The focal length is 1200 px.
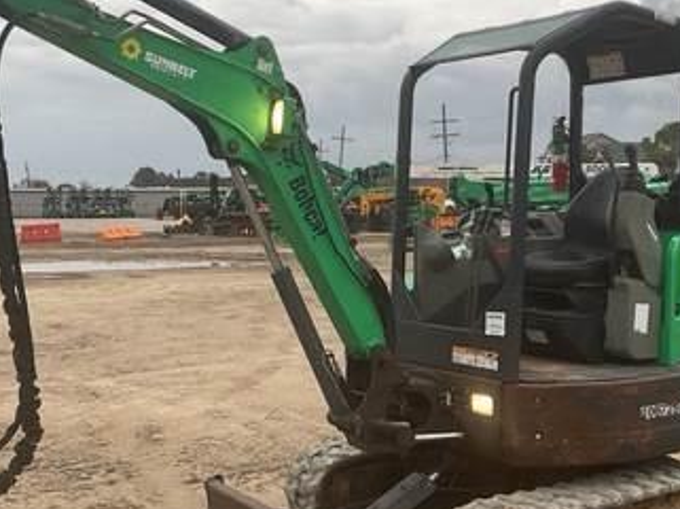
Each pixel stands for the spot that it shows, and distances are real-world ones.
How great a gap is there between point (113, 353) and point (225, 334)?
2030 mm

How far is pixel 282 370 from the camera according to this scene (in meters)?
12.4

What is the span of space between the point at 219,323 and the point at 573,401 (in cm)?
1097

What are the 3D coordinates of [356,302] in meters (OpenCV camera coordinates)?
(0.08, 0.23, 5.84)

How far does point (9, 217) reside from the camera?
552 centimetres

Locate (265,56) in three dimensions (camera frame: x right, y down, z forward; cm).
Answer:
(-34, -90, 552)

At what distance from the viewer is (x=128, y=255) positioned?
101 ft

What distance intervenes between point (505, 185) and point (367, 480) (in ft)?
5.96

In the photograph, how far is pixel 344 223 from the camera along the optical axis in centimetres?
579

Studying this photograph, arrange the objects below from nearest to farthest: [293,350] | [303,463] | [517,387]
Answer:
1. [517,387]
2. [303,463]
3. [293,350]

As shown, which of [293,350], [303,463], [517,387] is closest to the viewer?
[517,387]

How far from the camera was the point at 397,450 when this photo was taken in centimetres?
577

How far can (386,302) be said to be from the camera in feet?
19.6

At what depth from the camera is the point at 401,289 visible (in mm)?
6090

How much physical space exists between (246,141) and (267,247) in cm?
55

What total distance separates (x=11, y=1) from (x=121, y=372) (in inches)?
296

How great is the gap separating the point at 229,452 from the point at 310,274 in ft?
11.3

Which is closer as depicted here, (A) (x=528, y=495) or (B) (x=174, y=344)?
(A) (x=528, y=495)

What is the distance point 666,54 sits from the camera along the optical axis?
6308mm

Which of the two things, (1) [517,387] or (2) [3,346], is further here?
(2) [3,346]

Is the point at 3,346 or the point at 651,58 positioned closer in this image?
the point at 651,58

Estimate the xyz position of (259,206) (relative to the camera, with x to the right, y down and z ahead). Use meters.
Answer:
(-0.39, -0.23, 5.90)

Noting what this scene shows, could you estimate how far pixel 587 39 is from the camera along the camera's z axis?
633cm
